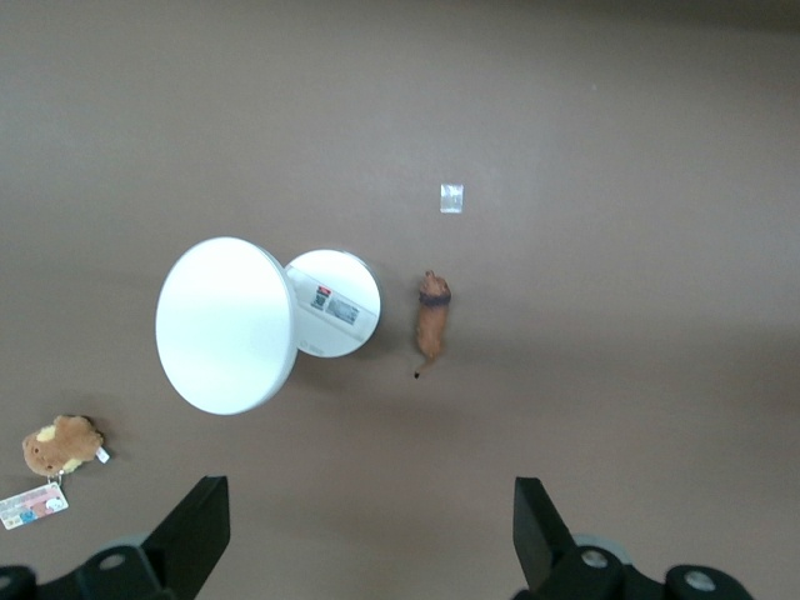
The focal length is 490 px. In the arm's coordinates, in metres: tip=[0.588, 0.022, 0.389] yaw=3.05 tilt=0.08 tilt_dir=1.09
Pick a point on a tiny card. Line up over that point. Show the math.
Tiny card: pixel (451, 198)
Where the gripper would land: (405, 304)
Error right in the picture ≈ 0.053 m
Error up in the picture ≈ 0.119 m
Picture right, in the arm's axes = (cos(yaw), sin(yaw)) = (cos(3.05), sin(3.05)) = (-0.996, 0.091)
Picture up, in the arm's axes = (-sin(yaw), cos(yaw)) = (-0.091, -0.996)
Move = error right × picture right + error up × picture up = 0.053 × (-0.996, 0.091) + 0.119 × (-0.091, -0.996) = (-0.064, -0.114) m
New position = tip + move = (0.588, 0.022) + (-0.064, -0.114) = (0.524, -0.092) m
Length of the move = √((-0.064)² + (-0.114)²) = 0.131 m
Lined up before the move (within 0.02 m)? 0.131 ≥ 0.02, so no
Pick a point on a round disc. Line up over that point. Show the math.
Round disc: pixel (226, 325)
Where the gripper would land: (405, 304)
Error right in the picture ≈ -0.110 m
Error up in the picture ≈ 0.026 m, after correcting for the viewing angle (in raw pixels, the point is below the landing spot)
Picture right, in the arm's axes = (cos(yaw), sin(yaw)) = (cos(3.05), sin(3.05)) = (-0.996, 0.091)
Picture up, in the arm's axes = (-sin(yaw), cos(yaw)) = (-0.091, -0.996)
Move = error right × picture right + error up × picture up = -0.110 × (-0.996, 0.091) + 0.026 × (-0.091, -0.996) = (0.107, -0.036) m
New position = tip + move = (0.588, 0.022) + (0.107, -0.036) = (0.695, -0.014) m
Length of the move = √(0.107² + (-0.036)²) = 0.113 m
Lined up before the move (within 0.02 m)? 0.113 ≥ 0.02, so no
